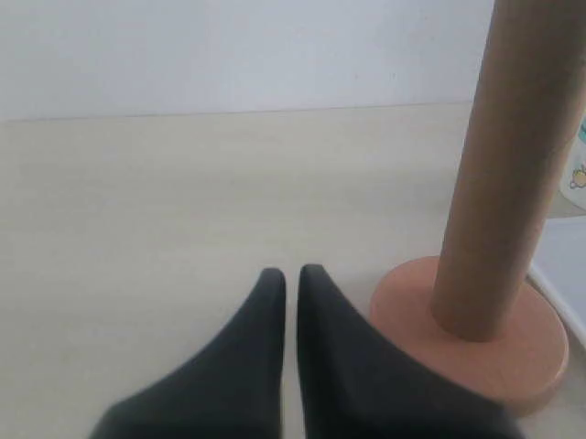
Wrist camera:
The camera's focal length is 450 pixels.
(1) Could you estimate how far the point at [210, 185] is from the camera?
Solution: Close to 514 millimetres.
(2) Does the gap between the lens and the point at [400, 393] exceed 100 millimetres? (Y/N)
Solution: N
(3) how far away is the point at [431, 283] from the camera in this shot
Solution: Maybe 329 millimetres.
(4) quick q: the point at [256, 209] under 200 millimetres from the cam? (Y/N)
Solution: N
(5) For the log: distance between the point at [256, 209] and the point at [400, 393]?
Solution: I get 411 millimetres.
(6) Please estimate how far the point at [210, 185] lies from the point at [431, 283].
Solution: The distance is about 280 millimetres.
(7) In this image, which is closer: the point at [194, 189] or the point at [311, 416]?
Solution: Closer: the point at [311, 416]
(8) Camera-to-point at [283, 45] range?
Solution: The point at [283, 45] sits about 623 millimetres away.
